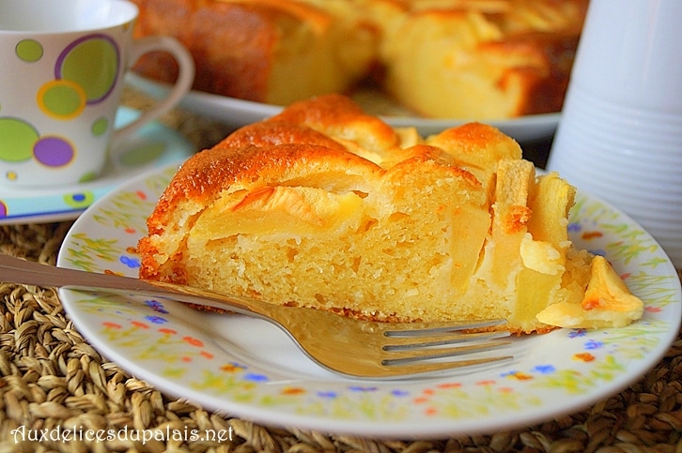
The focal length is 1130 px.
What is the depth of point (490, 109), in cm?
39.1
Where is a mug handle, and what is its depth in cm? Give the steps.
Pixel: (174, 91)
Endpoints: (115, 148), (177, 40)
Size in pixels = √((177 - 115)² + (148 - 40)²) = 125 px
Actual size ≈ 4.0 cm
Distance from the camera = focal length · actual size / size in pixels = 1130 · 4.0 / 125 = 36.2 cm
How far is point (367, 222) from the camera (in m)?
0.278
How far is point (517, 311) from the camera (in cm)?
27.4
